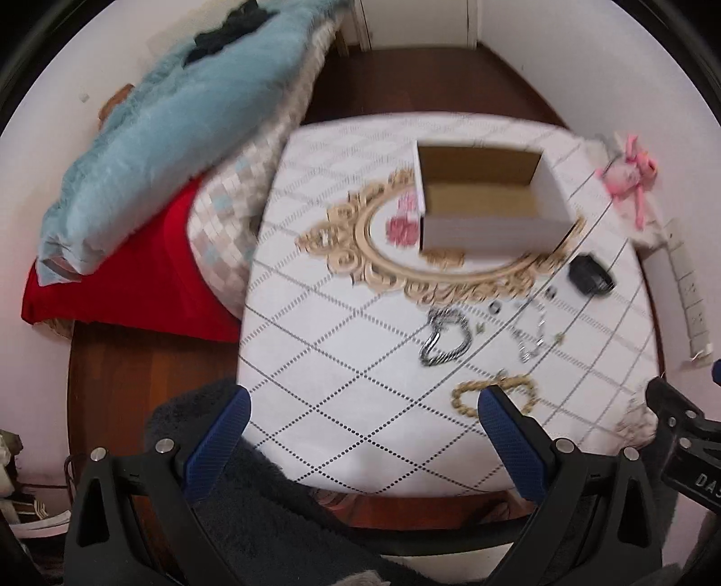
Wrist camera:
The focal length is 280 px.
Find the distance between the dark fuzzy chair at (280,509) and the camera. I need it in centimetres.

20.3 cm

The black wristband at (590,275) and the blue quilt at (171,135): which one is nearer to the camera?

The black wristband

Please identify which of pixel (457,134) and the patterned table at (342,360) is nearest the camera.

The patterned table at (342,360)

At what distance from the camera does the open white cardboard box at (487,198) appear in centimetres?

32.2 cm

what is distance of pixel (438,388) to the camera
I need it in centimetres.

26.1 cm

